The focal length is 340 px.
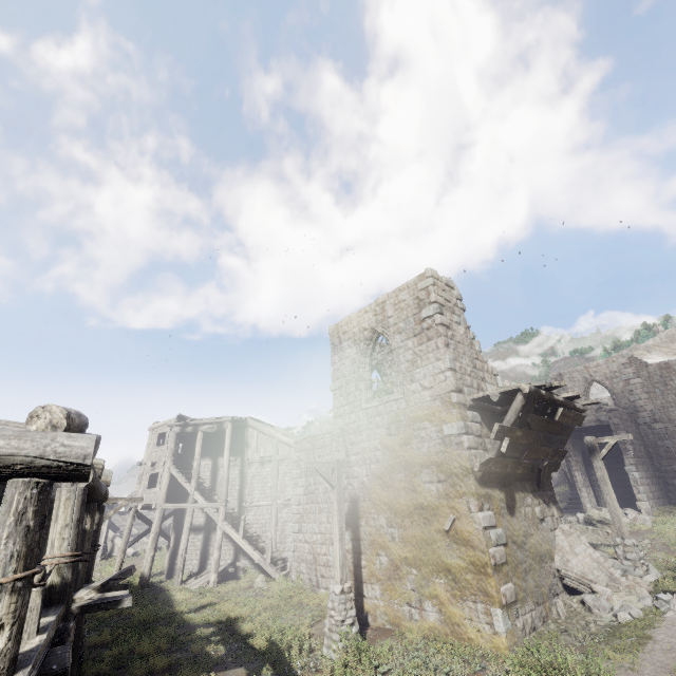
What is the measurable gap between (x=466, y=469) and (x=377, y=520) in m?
3.95

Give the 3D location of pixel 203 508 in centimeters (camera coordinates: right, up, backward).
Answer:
(-956, -1211, -2400)

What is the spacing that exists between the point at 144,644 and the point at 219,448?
1475cm

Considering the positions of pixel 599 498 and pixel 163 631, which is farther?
pixel 599 498

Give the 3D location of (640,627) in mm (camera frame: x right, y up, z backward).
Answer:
(7414, -7104, -8281)

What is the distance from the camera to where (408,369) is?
12383 millimetres

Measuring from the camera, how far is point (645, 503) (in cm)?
2014

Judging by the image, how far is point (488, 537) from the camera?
914 cm

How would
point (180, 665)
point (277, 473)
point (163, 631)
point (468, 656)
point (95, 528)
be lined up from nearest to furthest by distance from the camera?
point (468, 656), point (95, 528), point (180, 665), point (163, 631), point (277, 473)

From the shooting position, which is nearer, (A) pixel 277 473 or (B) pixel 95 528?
(B) pixel 95 528

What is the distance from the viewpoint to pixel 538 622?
364 inches

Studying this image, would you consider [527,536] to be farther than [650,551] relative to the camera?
No

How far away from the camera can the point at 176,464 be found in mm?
23984

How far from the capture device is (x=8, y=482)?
3.80m

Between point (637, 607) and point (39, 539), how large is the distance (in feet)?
44.6

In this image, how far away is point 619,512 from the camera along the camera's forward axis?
40.9 ft

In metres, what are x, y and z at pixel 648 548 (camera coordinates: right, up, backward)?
(13.63, -9.26, -14.86)

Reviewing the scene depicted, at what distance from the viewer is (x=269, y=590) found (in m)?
17.2

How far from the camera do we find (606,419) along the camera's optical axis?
22891mm

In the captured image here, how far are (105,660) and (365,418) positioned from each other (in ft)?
35.7

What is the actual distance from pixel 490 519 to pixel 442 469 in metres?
1.75

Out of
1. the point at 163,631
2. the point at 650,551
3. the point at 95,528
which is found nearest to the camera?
the point at 95,528

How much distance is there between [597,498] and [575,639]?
69.7 ft
